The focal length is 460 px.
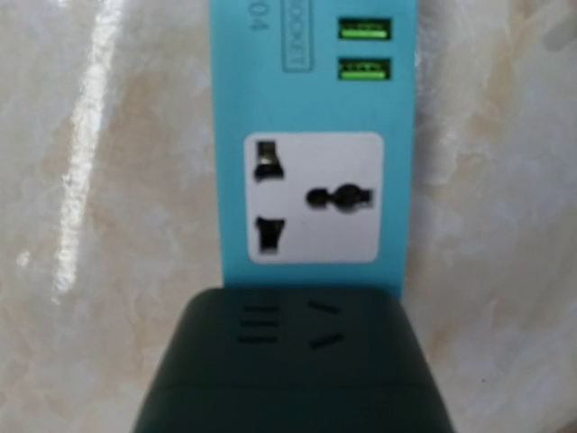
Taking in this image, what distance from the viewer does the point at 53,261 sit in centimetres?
15.2

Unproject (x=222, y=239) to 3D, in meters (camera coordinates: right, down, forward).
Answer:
(-0.016, 0.006, 0.116)

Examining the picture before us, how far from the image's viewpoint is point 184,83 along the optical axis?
133mm

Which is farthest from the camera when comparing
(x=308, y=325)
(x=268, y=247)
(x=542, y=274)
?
(x=542, y=274)

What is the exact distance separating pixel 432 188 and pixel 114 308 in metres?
0.117

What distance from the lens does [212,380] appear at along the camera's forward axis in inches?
2.97

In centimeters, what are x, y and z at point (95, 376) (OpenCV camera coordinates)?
(-7.4, 6.3, 16.7)

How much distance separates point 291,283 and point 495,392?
110 mm

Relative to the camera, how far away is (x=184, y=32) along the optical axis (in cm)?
12.9

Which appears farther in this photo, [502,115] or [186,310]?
[502,115]

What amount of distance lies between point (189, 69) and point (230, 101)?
35mm

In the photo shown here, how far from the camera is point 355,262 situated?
0.117m

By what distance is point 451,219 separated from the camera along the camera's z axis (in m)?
0.146

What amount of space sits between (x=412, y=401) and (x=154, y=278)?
106 millimetres

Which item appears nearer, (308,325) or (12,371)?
(308,325)

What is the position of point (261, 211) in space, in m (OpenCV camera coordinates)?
(-0.005, -0.001, 0.113)

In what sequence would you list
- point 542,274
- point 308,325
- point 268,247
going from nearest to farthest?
point 308,325
point 268,247
point 542,274

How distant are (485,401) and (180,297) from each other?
4.99 inches

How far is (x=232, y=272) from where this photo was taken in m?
0.118

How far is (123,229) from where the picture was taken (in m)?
0.148

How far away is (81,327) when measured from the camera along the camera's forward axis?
0.160 meters

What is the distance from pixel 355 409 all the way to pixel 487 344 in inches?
4.50

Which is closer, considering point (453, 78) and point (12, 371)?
point (453, 78)
